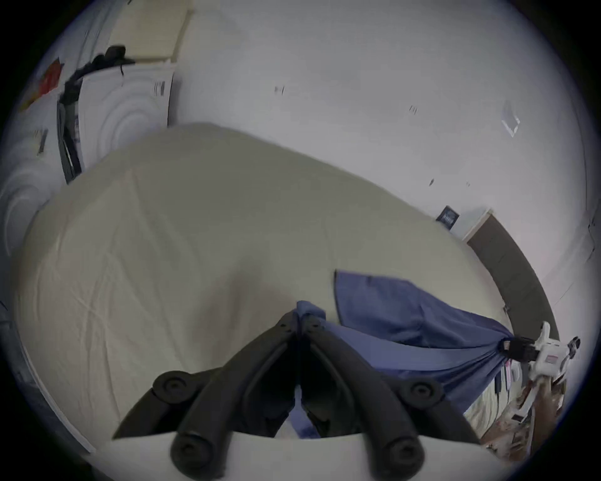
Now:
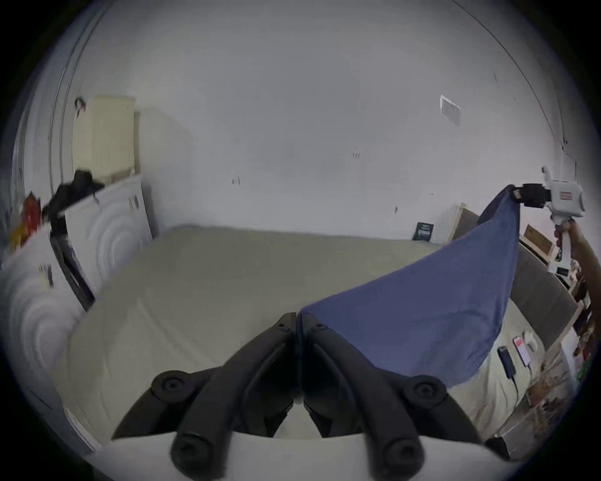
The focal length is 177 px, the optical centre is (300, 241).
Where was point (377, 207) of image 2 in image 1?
[414, 170]
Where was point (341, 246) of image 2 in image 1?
[369, 190]
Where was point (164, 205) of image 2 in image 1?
[190, 100]
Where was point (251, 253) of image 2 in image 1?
[273, 159]
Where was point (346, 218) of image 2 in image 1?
[381, 167]
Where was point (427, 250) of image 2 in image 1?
[446, 236]
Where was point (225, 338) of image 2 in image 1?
[217, 226]
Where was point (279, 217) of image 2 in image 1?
[312, 141]
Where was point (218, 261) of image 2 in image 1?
[234, 155]
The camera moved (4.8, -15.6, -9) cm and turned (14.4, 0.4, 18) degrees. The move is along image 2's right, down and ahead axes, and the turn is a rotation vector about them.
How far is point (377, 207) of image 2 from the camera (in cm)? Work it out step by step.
In image 1: (414, 170)
Lens distortion: too large to triangulate
Depth ≈ 101.6 cm
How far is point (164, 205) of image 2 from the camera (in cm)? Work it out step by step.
In image 1: (190, 100)
Lens distortion: too large to triangulate
Depth ≈ 92.0 cm
